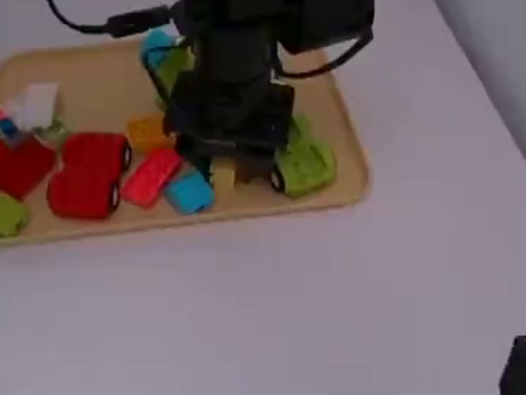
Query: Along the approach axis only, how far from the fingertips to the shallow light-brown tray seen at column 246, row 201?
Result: 0.386 m
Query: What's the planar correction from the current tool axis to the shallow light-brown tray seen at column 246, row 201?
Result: right 0.004 m and down 0.185 m
